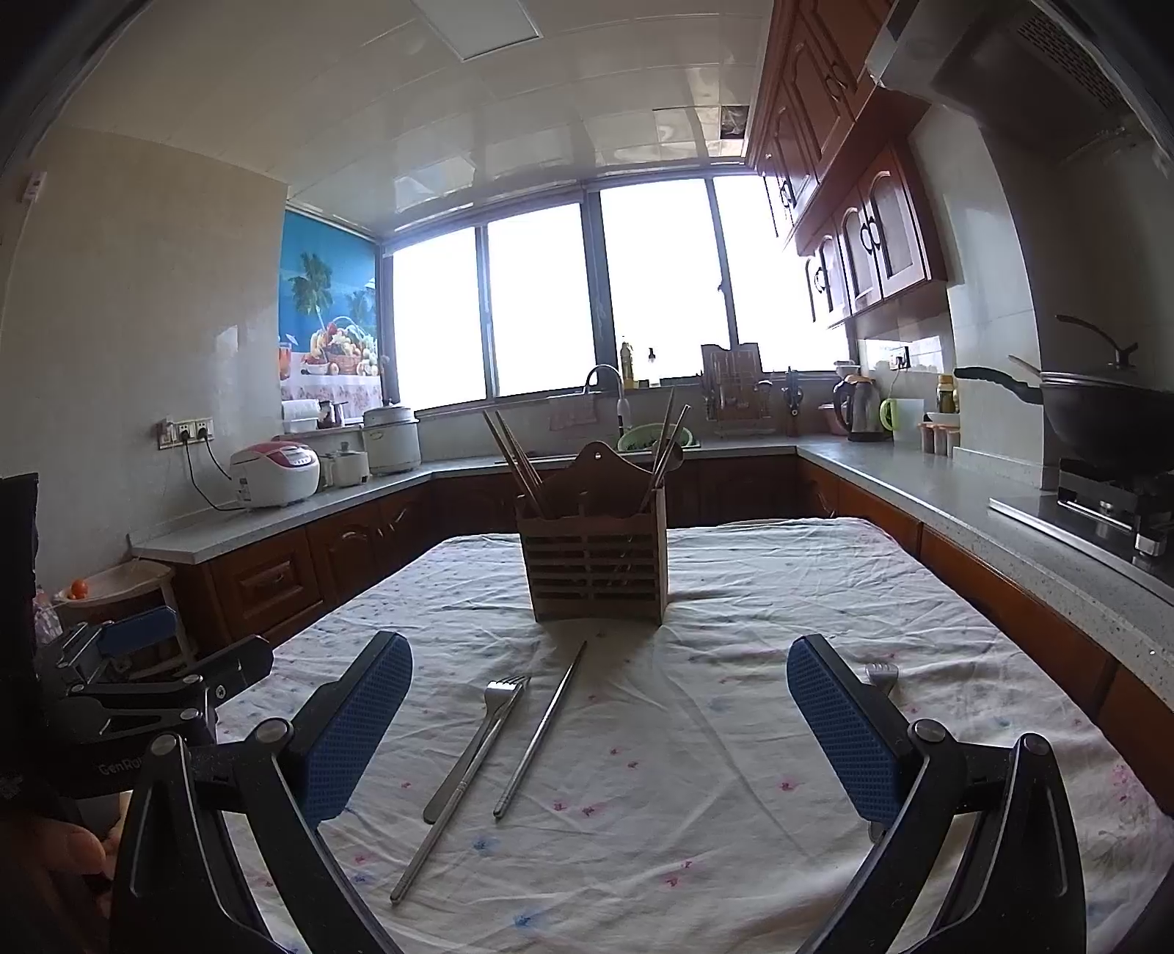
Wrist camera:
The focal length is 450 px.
Input: Is the kettle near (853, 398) most distant from the left or right edge of the photo?
Output: left
Input: Drag the kettle horizontally toward the nearest side edge of the frame. Which of its sides is at the back, right or left?
Output: left
